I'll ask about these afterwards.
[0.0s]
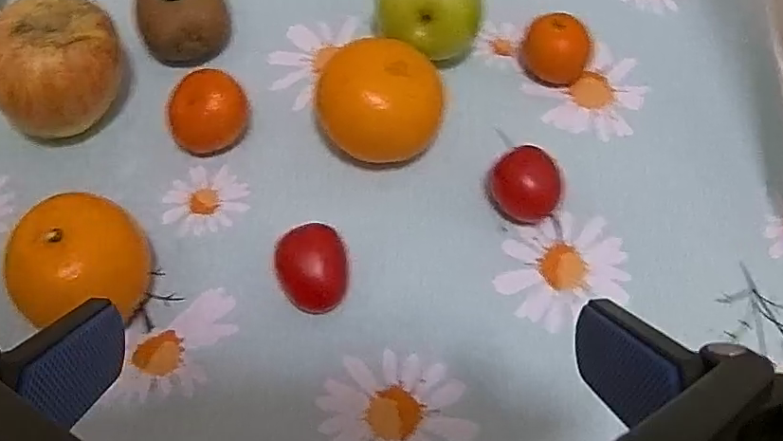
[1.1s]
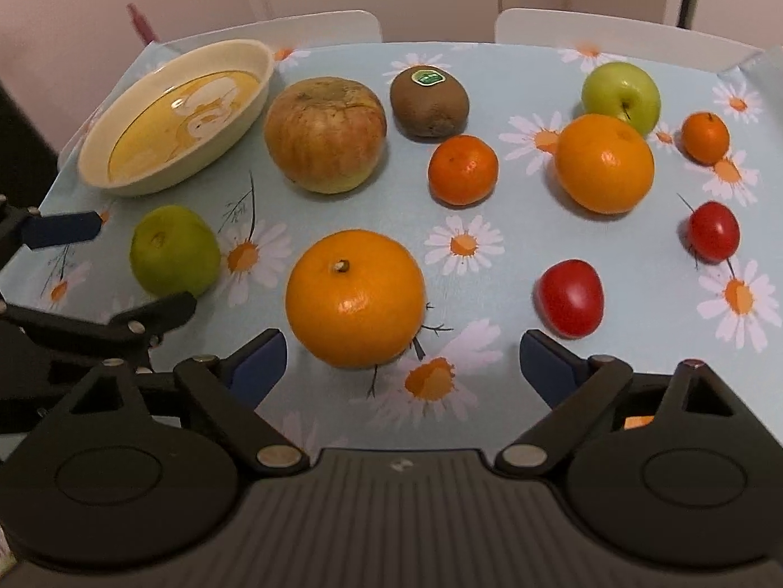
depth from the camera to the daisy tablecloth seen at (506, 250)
Roughly 21.6 cm.
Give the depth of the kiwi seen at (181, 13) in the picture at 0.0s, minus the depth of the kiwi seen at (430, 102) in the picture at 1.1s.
9.6 cm.
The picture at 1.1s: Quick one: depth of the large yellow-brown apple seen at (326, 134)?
Roughly 21.0 cm.
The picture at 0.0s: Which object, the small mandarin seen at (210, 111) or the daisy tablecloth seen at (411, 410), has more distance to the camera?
The small mandarin.
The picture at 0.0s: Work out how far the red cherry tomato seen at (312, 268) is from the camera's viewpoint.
Roughly 27.5 cm.
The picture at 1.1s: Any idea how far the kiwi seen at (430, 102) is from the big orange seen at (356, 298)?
Roughly 14.6 cm.
